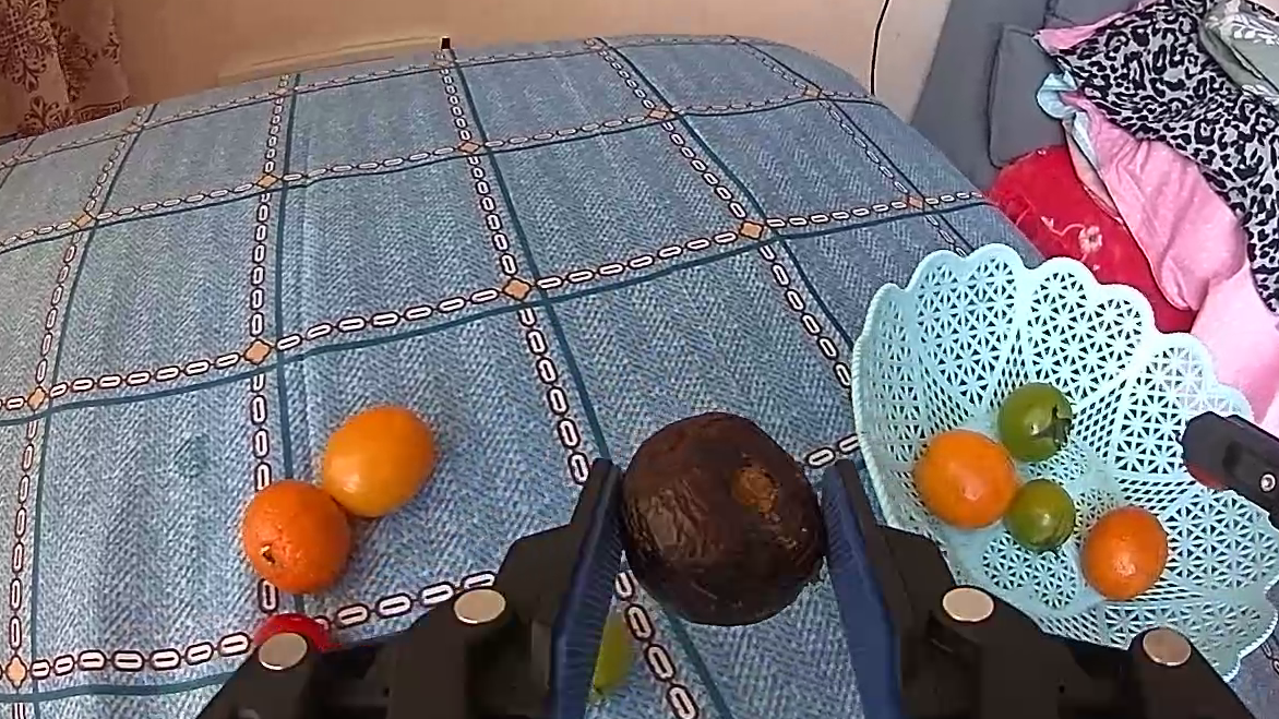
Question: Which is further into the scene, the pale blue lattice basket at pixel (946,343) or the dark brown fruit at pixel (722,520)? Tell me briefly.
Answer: The pale blue lattice basket is further away.

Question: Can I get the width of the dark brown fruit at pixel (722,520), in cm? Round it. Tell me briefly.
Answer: I'd estimate 4 centimeters.

